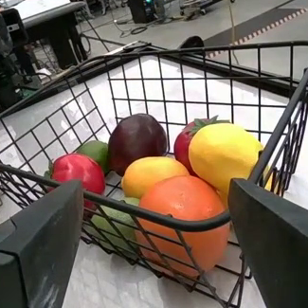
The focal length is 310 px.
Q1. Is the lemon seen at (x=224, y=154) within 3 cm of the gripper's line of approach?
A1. no

